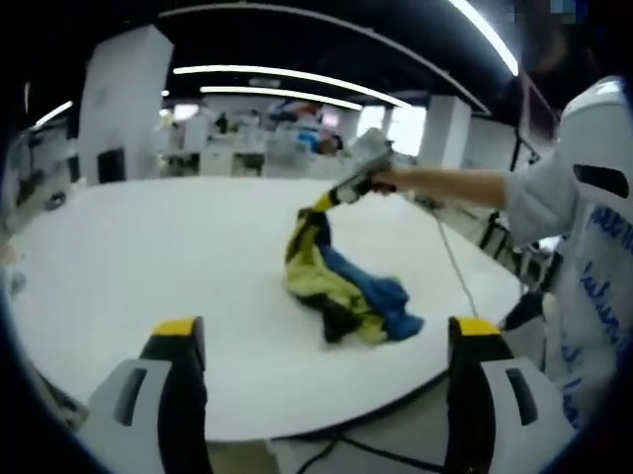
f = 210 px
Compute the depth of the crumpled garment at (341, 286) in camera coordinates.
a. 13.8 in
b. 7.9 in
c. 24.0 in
a.
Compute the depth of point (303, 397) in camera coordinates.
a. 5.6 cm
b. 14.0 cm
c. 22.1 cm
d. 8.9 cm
c.
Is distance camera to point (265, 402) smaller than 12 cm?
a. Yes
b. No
b.
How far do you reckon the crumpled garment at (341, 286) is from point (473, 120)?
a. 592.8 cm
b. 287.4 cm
a.
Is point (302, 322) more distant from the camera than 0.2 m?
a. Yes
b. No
a.
